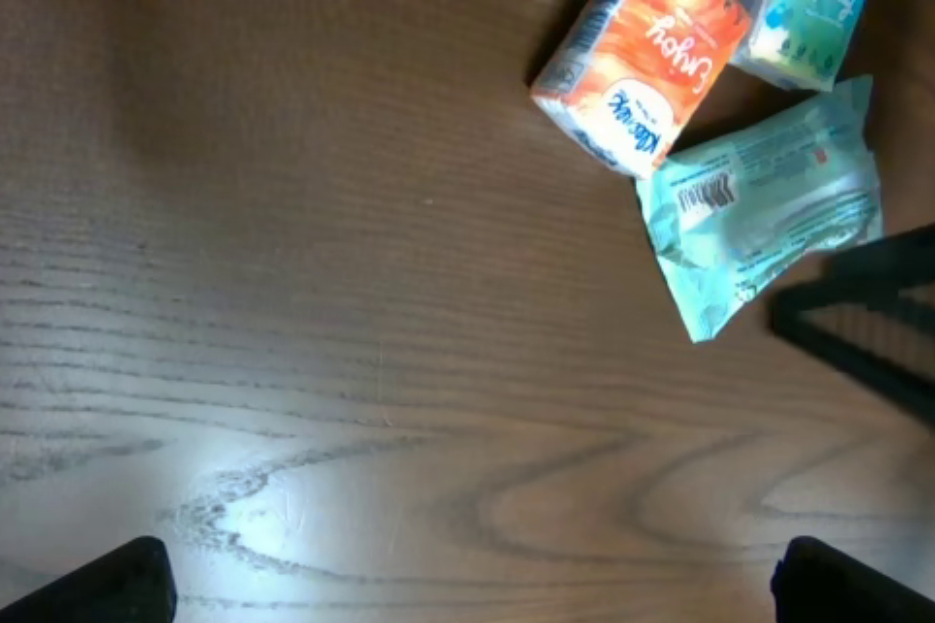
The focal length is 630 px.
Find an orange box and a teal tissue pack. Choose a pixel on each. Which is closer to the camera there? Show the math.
Orange box: pixel (643, 57), depth ≈ 21.8 cm
Teal tissue pack: pixel (763, 196), depth ≈ 26.0 cm
Comparison: 21.8 < 26.0
Answer: orange box
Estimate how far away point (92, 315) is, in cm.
20.6
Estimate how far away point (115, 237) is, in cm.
20.1
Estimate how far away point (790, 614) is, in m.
0.090
